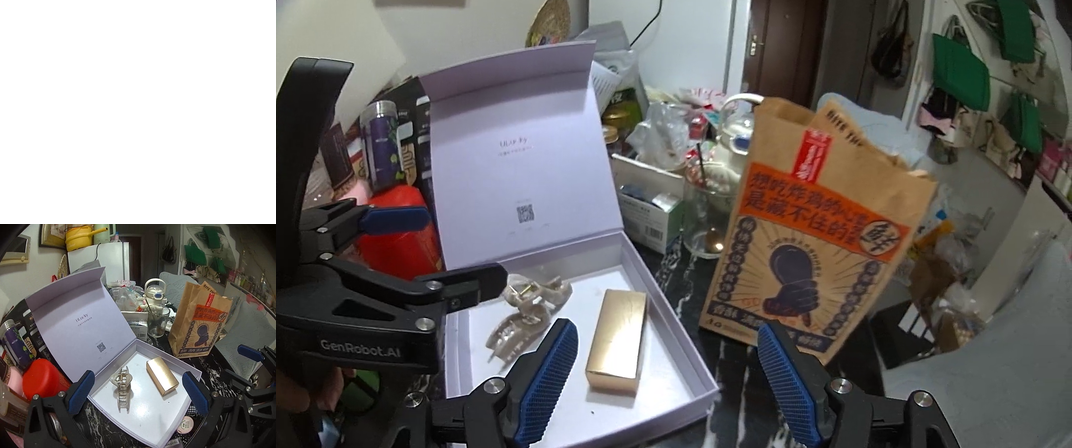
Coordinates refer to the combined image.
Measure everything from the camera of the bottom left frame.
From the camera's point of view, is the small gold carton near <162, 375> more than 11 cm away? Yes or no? yes
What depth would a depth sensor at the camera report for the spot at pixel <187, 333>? 26.8 cm
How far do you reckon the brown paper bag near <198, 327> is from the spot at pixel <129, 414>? 29.2 cm
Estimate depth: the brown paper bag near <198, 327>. 26.1 cm
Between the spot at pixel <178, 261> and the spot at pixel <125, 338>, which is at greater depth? the spot at pixel <178, 261>
